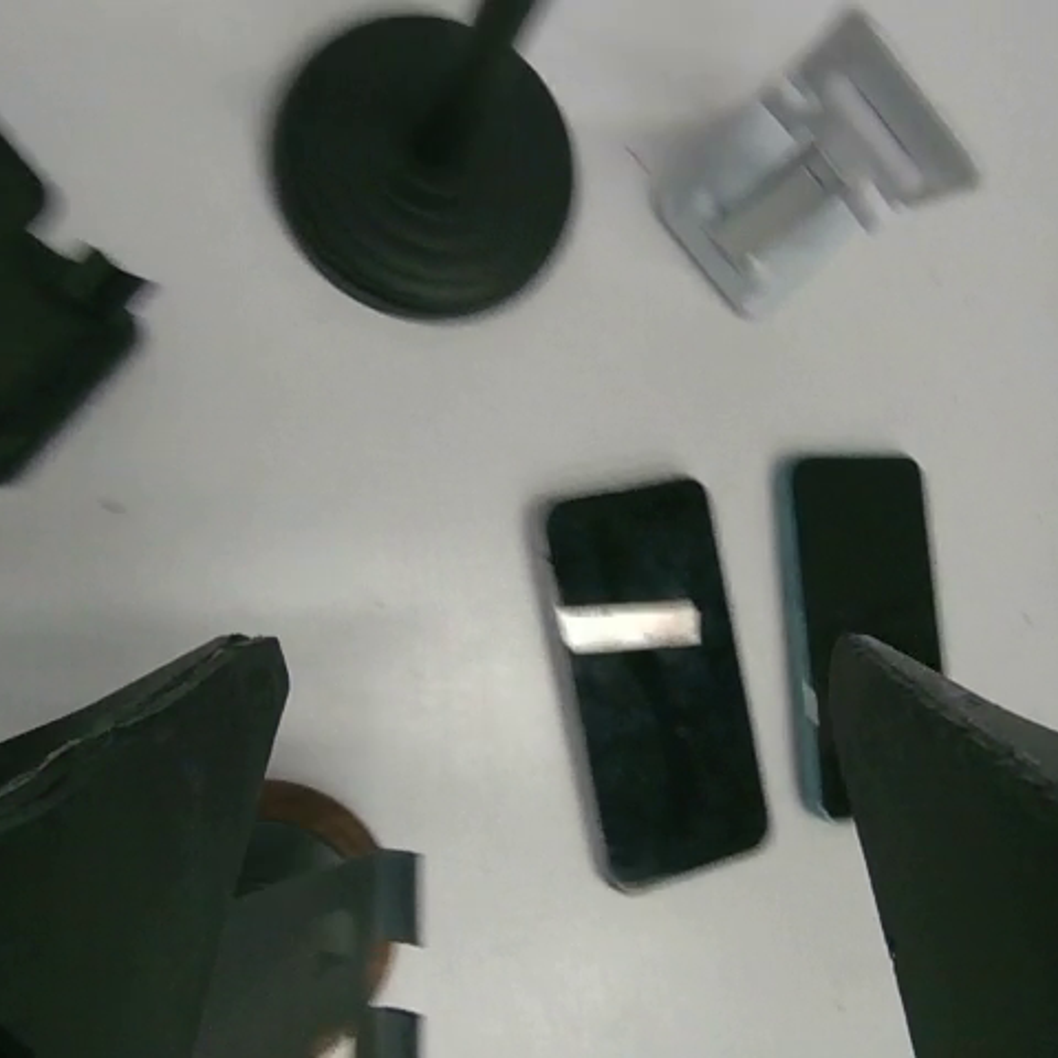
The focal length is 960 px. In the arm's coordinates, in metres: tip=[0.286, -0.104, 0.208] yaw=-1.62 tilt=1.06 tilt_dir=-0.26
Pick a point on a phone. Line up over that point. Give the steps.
Phone: pixel (640, 607)
Spot straight below the gripper: (363, 670)
Offset right in the image ≈ 0.100 m
Offset up in the image ≈ 0.024 m
Image right, in the arm's axes = (cos(yaw), sin(yaw)) = (cos(-1.62), sin(-1.62)) = (-0.049, -0.999)
Image up, in the arm's axes = (-sin(yaw), cos(yaw)) = (0.999, -0.049)
Move = offset right · image right + offset up · image up = 0.100 · (-0.049, -0.999) + 0.024 · (0.999, -0.049) = (0.019, -0.101) m
New position = tip + move = (0.286, -0.104) + (0.019, -0.101) = (0.305, -0.205) m
Distance to move = √(0.019² + (-0.101)²) = 0.103 m
Lined up before moving (within 0.02 m)? 0.103 ≥ 0.02, so no
